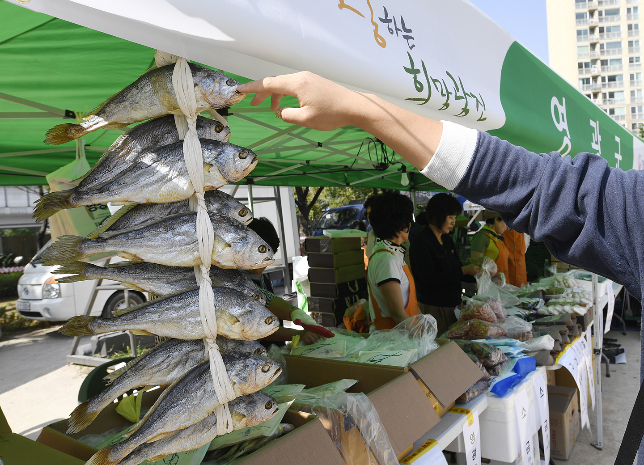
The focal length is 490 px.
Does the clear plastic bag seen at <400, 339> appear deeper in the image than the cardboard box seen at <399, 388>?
Yes.
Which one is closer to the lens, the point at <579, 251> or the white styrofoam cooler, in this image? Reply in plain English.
The closer one is the point at <579, 251>.
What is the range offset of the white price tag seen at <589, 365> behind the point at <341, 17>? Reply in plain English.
Depth difference is 1.349 m.
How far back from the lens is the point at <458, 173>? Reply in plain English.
Estimated at 0.713 m.
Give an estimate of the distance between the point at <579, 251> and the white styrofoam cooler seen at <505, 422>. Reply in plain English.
My estimate is 0.888 m.
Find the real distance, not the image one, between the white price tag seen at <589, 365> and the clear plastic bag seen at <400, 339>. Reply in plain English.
About 1.380 m apart.
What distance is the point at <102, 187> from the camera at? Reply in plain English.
That's 0.732 m.
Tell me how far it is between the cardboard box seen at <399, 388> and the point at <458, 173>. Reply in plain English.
About 0.564 m.
